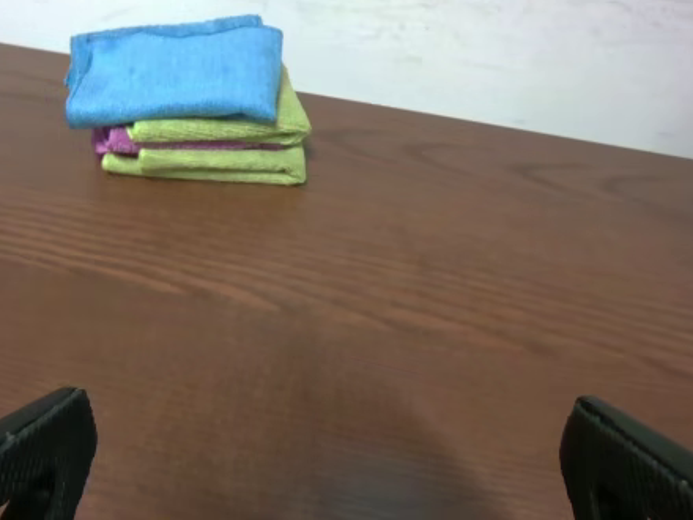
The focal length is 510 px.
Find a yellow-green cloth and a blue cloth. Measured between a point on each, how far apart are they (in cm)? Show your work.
Yellow-green cloth: at (249, 166), depth ≈ 42.9 cm
Blue cloth: at (186, 70), depth ≈ 40.8 cm
Gap in the image plane ≈ 8.8 cm
Depth gap = 42.9 - 40.8 = 2.1 cm
Distance = √(gap in the image plane² + depth gap²) = √(8.8² + 2.1²) = 9.0 cm
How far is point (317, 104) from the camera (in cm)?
58.9
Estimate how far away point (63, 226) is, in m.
0.37
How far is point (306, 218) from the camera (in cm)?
41.2
